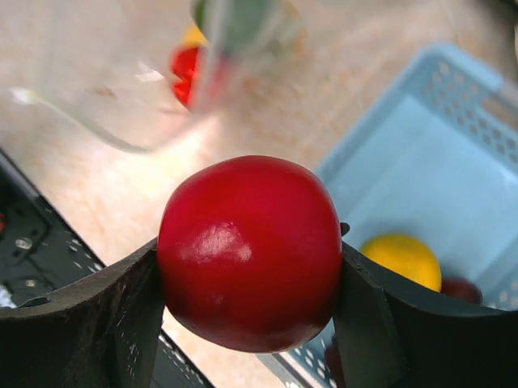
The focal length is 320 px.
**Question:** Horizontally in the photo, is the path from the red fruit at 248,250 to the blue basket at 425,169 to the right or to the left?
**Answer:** right

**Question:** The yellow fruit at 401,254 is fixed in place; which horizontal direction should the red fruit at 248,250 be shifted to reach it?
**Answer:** right

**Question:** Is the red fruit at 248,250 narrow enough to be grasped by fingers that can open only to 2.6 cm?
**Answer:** no

